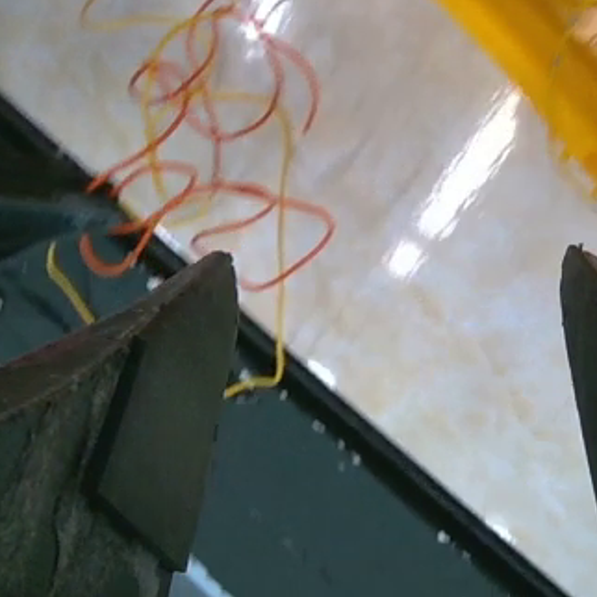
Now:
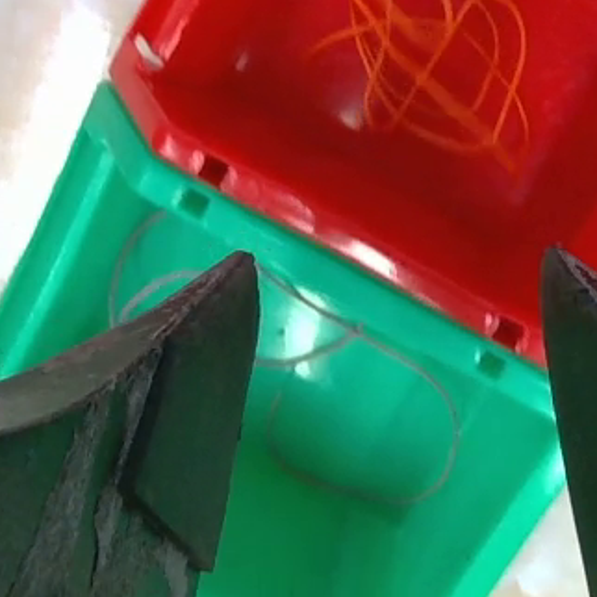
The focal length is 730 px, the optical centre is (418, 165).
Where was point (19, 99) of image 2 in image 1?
out of view
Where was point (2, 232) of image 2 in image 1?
out of view
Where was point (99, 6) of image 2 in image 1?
out of view
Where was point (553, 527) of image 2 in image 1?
out of view
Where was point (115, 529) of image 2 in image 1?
on the gripper
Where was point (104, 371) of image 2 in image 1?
on the gripper
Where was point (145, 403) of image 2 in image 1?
on the gripper
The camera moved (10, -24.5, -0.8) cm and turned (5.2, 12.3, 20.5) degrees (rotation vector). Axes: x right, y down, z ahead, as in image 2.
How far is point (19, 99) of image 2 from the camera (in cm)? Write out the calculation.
In image 1: out of view, so can't triangulate
Depth ~ 26.9 cm
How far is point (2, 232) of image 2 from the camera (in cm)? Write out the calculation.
In image 1: out of view, so can't triangulate
Depth ~ 27.7 cm
